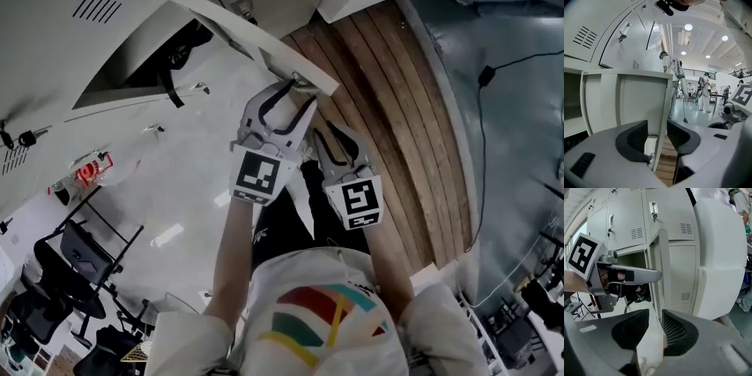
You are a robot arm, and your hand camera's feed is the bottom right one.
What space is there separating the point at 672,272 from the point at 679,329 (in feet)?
1.096

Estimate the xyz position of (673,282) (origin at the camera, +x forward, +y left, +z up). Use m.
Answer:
(0.396, -0.098, -0.003)

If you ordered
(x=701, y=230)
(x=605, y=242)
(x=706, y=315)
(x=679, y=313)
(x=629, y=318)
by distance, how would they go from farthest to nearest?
(x=706, y=315), (x=605, y=242), (x=701, y=230), (x=679, y=313), (x=629, y=318)

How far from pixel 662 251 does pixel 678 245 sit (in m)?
0.252

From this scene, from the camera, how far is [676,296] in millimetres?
437

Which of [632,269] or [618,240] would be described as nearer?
[632,269]

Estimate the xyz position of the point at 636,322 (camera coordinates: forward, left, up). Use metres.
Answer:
(0.075, 0.029, -0.056)

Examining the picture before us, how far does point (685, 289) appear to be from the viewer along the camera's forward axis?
41.4 centimetres

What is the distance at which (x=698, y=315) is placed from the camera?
1.354ft

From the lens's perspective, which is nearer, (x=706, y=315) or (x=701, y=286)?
(x=701, y=286)

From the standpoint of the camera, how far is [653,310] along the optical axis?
0.501 meters

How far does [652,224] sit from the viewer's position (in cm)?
26.3

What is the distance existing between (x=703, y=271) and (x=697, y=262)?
0.065m

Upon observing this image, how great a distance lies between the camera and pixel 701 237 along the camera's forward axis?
303mm

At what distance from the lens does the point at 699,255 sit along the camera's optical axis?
32.2 centimetres

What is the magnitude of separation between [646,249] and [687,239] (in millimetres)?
245

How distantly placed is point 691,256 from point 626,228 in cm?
42.8

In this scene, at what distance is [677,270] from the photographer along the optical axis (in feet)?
1.203

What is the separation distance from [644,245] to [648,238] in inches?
1.87

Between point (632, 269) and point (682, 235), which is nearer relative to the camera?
point (632, 269)

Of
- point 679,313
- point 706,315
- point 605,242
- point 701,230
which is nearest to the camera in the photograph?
point 679,313

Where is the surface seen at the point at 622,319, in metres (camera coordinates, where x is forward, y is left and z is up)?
(0.061, 0.043, -0.046)

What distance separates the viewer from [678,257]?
0.337 m
